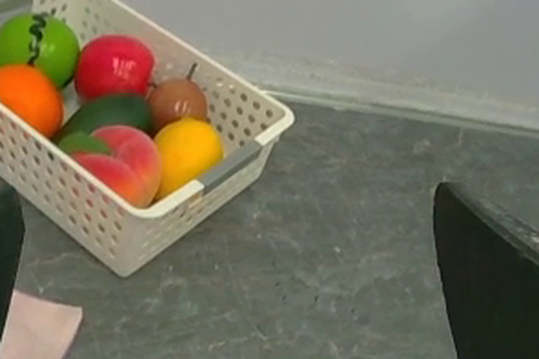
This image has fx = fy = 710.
> How broad is the food near <117, 62>?
7.1 cm.
> Compute the depth of the white perforated basket in camera coordinates.
52.4 cm.
> distance from the white perforated basket near <121, 234> to the dark green fruit near <121, 108>?
14.0 cm.
